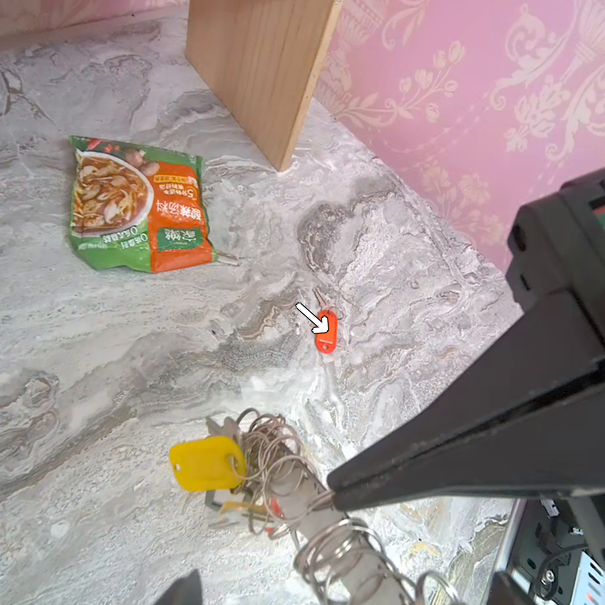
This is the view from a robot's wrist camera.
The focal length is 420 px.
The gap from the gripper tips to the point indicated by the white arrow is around 36cm.
